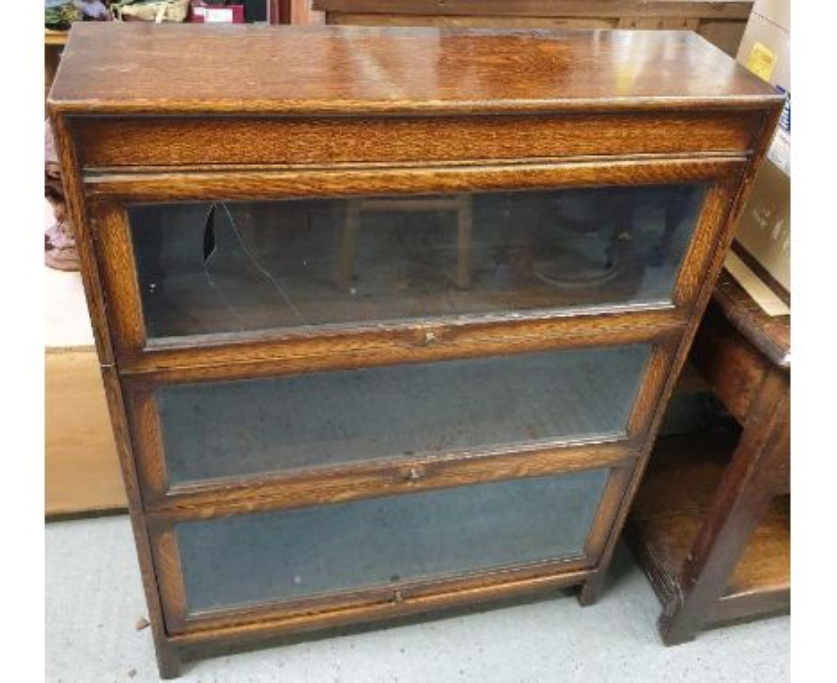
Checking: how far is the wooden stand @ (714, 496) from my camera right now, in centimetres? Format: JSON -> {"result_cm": 208.3}
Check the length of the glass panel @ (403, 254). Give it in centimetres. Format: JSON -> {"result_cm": 72.5}
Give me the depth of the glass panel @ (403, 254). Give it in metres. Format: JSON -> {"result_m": 1.699}
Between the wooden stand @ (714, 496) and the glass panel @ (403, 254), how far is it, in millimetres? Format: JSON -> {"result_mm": 733}
